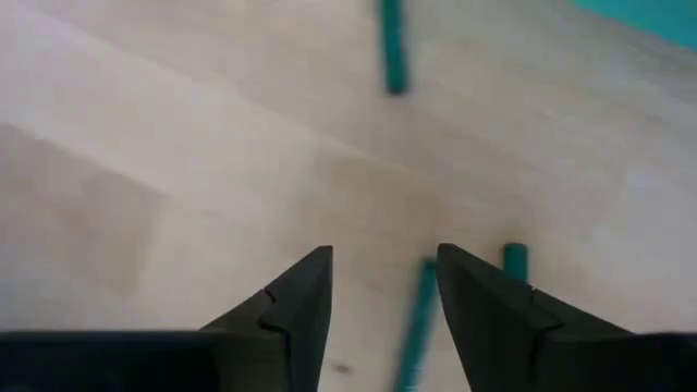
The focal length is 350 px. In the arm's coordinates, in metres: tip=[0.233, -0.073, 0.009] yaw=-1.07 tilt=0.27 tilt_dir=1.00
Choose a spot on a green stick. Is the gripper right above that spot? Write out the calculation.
Green stick: pixel (414, 316)
Going straight down, the gripper lands at: (385, 244)
Offset right in the picture ≈ 0.011 m
Offset up in the picture ≈ -0.026 m
Picture right, in the arm's axes = (cos(yaw), sin(yaw)) = (cos(-1.07), sin(-1.07)) = (0.480, -0.877)
Picture up, in the arm's axes = (-sin(yaw), cos(yaw)) = (0.877, 0.480)
Move = offset right × picture right + offset up × picture up = 0.011 × (0.480, -0.877) + (-0.026) × (0.877, 0.480) = (-0.018, -0.022) m
Target = tip + move = (0.233, -0.073) + (-0.018, -0.022) = (0.215, -0.095) m
Length of the move = √((-0.018)² + (-0.022)²) = 0.028 m
Lined up (within 0.02 m)? 0.028 ≥ 0.02, so no
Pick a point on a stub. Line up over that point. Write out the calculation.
Stub: pixel (513, 261)
Going straight down, the gripper lands at: (385, 244)
Offset right in the picture ≈ 0.043 m
Offset up in the picture ≈ -0.004 m
Picture right, in the arm's axes = (cos(yaw), sin(yaw)) = (cos(-1.07), sin(-1.07)) = (0.480, -0.877)
Picture up, in the arm's axes = (-sin(yaw), cos(yaw)) = (0.877, 0.480)
Move = offset right × picture right + offset up × picture up = 0.043 × (0.480, -0.877) + (-0.004) × (0.877, 0.480) = (0.017, -0.040) m
Target = tip + move = (0.233, -0.073) + (0.017, -0.040) = (0.250, -0.113) m
Length of the move = √(0.017² + (-0.040)²) = 0.043 m
Lined up before moving (within 0.02 m)? 0.043 ≥ 0.02, so no
